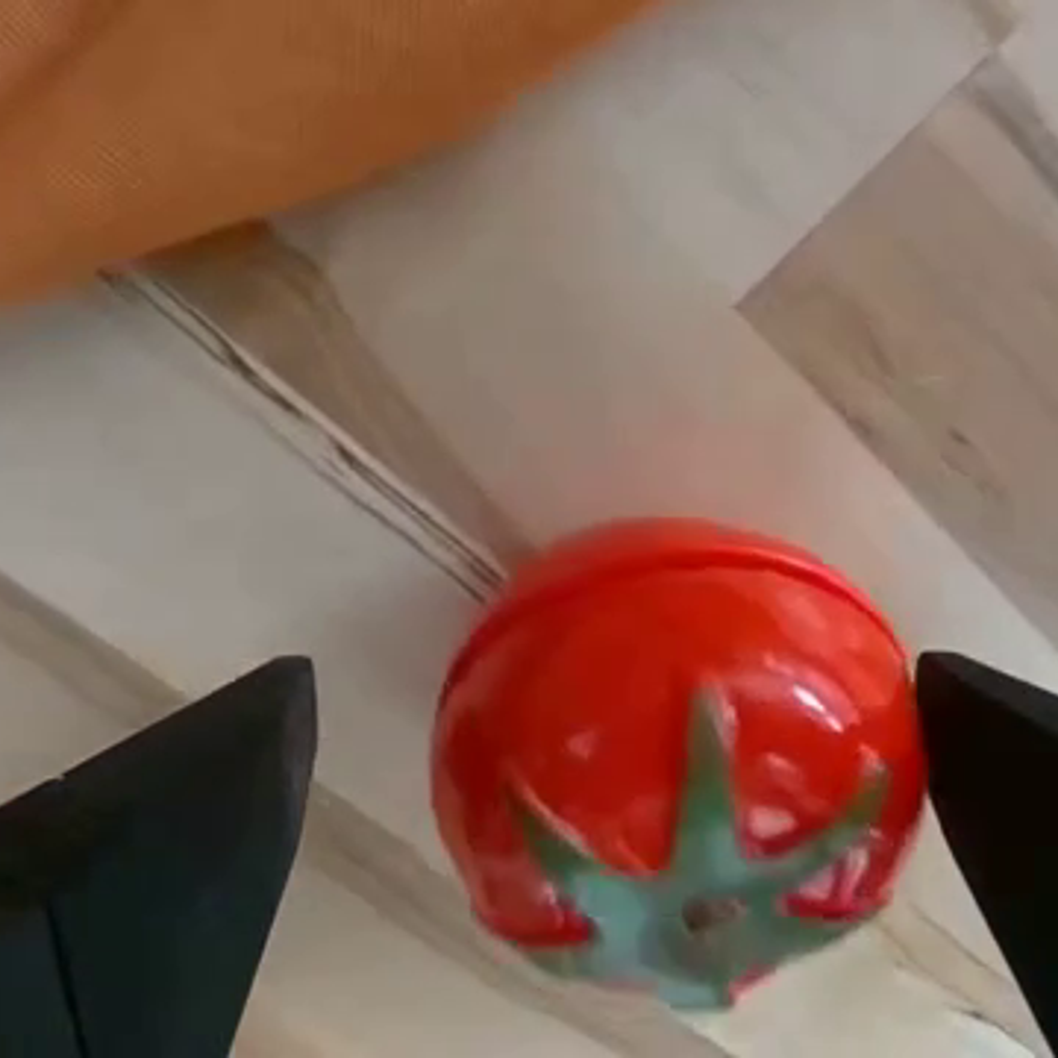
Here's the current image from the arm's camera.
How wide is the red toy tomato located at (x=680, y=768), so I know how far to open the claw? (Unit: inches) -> approximately 2.0 in
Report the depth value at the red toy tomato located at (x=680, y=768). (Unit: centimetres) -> approximately 8.8 cm
